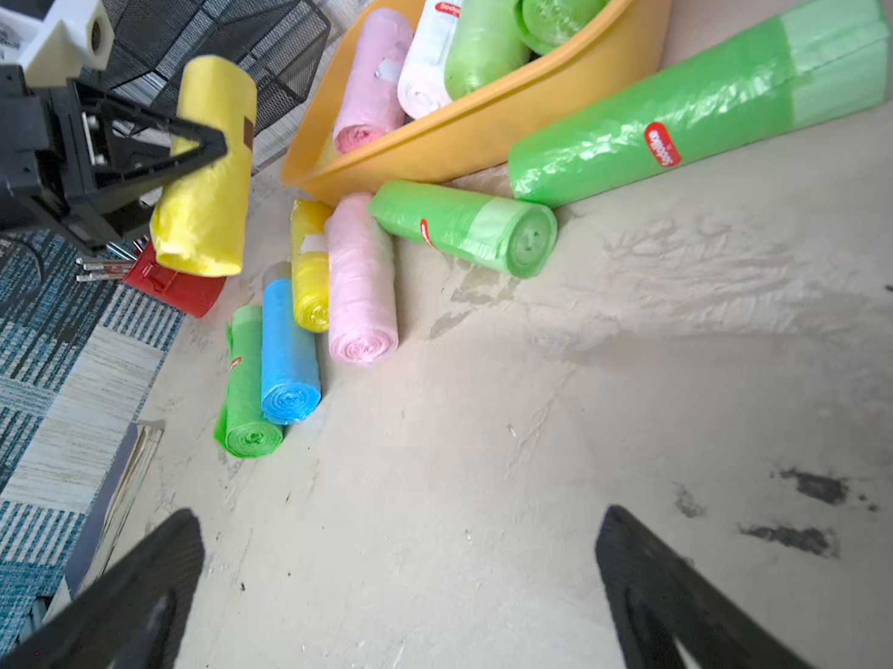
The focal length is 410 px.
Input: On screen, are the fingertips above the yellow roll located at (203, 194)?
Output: no
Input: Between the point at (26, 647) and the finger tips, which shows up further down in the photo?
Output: the point at (26, 647)
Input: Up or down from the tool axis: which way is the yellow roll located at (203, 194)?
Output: up
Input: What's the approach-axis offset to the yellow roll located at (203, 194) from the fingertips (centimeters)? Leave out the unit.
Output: 19.6
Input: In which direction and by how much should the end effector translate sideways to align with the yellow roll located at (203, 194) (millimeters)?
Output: left: 124
